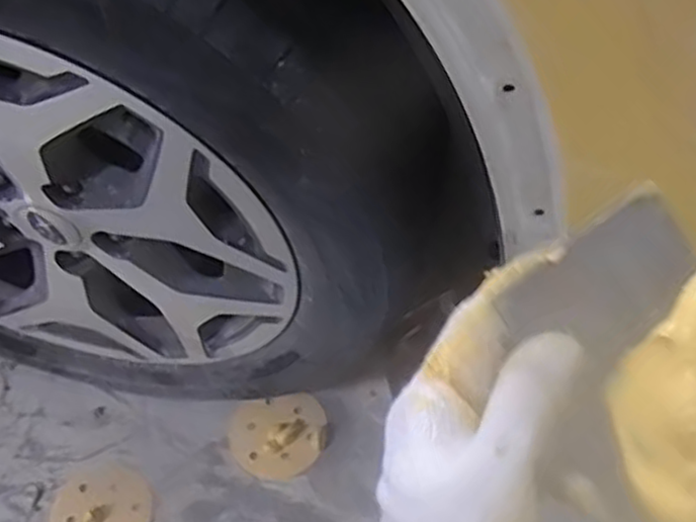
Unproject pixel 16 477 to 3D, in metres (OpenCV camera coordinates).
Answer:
(-0.409, 0.270, 0.939)

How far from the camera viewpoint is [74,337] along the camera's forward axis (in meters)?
0.879

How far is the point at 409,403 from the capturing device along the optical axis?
0.295 meters

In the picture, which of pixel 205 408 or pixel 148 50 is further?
pixel 205 408

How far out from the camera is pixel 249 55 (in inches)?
18.61

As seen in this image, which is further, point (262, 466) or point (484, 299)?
point (262, 466)

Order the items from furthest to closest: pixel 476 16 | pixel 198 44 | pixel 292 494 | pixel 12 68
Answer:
1. pixel 292 494
2. pixel 12 68
3. pixel 198 44
4. pixel 476 16

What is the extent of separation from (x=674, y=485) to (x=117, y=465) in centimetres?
79.4

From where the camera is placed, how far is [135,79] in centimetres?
50.0

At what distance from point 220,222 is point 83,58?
0.572 ft

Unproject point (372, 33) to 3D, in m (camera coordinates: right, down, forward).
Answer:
(0.016, -0.140, 0.469)

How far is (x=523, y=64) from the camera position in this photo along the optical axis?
1.315 ft

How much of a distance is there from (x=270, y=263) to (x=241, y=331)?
0.145 m

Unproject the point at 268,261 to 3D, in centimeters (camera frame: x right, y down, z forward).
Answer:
(-6.8, 0.1, 65.8)

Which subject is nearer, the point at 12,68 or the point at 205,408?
the point at 12,68

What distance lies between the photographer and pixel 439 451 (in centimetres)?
28.3

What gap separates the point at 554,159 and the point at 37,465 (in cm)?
78.3

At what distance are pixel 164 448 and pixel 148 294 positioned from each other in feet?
0.838

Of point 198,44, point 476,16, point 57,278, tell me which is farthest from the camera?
point 57,278

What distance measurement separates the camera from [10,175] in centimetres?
64.8

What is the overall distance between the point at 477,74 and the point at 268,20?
5.35 inches

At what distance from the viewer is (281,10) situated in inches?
18.11

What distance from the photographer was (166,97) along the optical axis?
508mm
